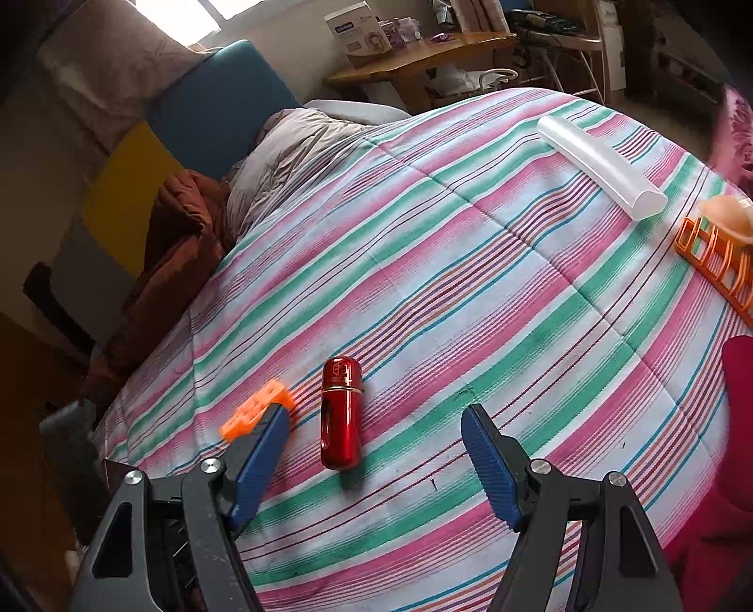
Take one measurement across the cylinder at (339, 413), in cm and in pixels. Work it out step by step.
Physical span ≈ 2.5 cm
Edges: (321, 413), (362, 414)
Apparent span = √((362 - 321)² + (414 - 413)²) = 41 px
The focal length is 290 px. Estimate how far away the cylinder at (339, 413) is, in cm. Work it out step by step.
Distance from the camera = focal length × physical span / apparent span = 290 × 2.5 / 41 = 17.7 cm
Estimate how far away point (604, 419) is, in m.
0.116
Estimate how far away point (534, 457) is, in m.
0.126
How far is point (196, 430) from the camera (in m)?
0.236
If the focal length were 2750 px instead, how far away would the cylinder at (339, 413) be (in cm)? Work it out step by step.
Distance from the camera = focal length × physical span / apparent span = 2750 × 2.5 / 41 = 167.7 cm
